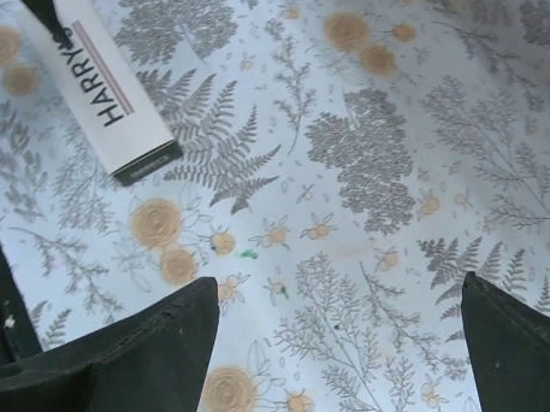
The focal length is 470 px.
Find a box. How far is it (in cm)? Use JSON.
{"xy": [131, 140], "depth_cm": 36.0}
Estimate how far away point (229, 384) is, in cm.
35.9
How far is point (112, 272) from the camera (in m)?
0.371
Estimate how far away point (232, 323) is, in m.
0.369
